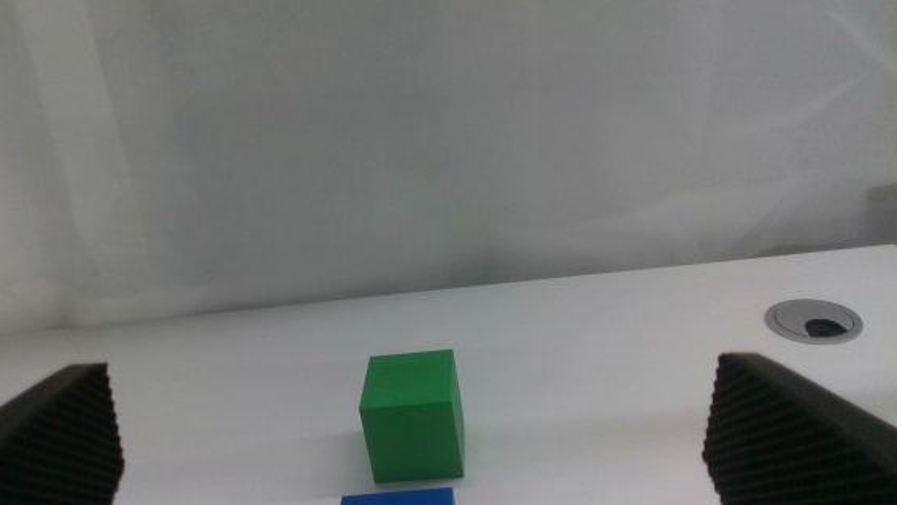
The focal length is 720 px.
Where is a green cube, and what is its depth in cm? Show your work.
Pixel: (413, 413)
Edge pixels: (362, 422), (461, 413)
Apparent size = √((461 − 362)² + (422 − 413)²) = 99 px
Physical size ≈ 5.3 cm
Distance = focal length × physical size / apparent size = 720 × 5.3 / 99 = 38.5 cm
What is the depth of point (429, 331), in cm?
54.5
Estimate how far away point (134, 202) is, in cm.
59.5
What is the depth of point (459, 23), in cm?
53.4
